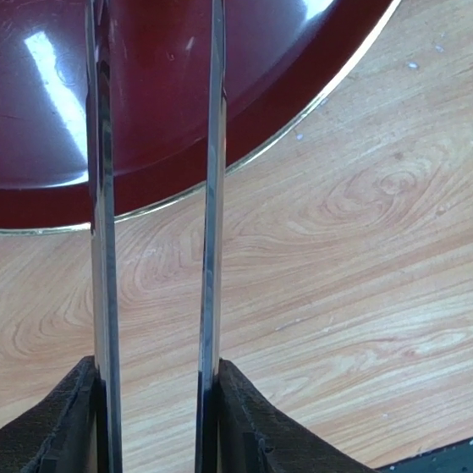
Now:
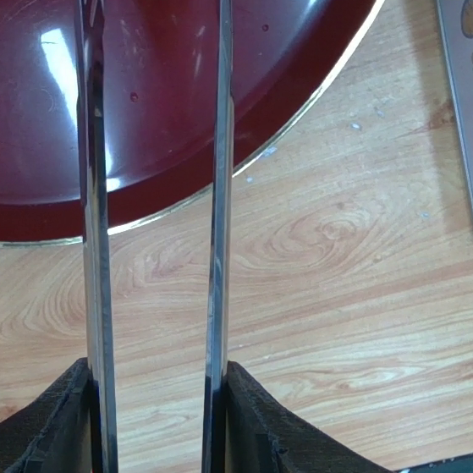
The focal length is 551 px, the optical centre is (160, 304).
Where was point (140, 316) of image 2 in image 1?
[188, 298]
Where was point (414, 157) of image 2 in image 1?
out of view
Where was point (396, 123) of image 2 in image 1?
[456, 57]
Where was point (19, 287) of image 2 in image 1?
[57, 279]
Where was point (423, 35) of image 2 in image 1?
out of view
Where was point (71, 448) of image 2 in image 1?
on the gripper
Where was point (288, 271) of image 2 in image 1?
[345, 233]
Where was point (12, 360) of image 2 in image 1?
[54, 360]
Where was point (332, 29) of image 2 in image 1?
out of view
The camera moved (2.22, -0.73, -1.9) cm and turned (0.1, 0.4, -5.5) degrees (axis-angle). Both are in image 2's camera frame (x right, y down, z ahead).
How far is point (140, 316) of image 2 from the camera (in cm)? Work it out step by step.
Same point in image 1: (188, 298)
Lens distortion: small
With the camera's turn undone = (188, 298) rotated by (-0.1, -0.4, 5.5) degrees = (185, 301)
Shift in x = 185 − 140 = 45 px
Pixels from centre = 185 − 160 = 25 px
Depth = (focal length × move right − pixels from centre × move ahead) / shift = (551 × 2.22 − 25 × (-1.9)) / 45 = (1223.22 − (-47.5)) / 45 = 1270.72 / 45 = 28.2 cm
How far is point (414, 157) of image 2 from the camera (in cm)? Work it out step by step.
Same point in image 1: out of view, so can't triangulate
Depth by eye ≈ 23.6 cm
